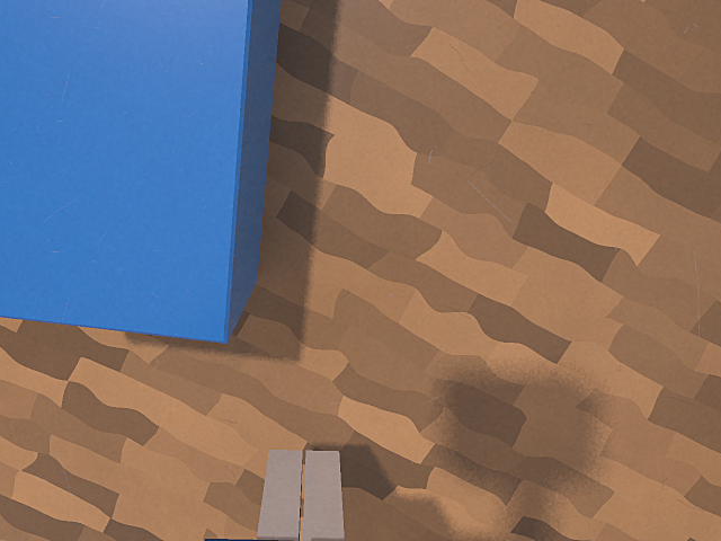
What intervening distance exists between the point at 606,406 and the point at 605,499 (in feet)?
0.12

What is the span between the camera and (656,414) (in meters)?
0.22

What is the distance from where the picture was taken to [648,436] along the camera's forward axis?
0.22 metres

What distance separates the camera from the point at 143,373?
0.21m

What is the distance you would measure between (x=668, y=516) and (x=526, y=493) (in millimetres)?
51

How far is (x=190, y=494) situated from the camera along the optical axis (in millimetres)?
220

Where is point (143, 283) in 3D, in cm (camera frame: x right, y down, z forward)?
(-5.1, 0.3, 14.1)

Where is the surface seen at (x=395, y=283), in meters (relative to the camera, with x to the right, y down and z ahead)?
(0.011, 0.004, 0.201)

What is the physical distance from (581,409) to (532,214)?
0.07 metres

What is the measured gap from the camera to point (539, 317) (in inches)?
8.10

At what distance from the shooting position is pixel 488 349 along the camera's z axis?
208 millimetres

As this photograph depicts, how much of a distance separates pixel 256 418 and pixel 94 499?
0.07 meters

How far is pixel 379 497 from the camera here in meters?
0.22

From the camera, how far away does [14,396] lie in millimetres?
208
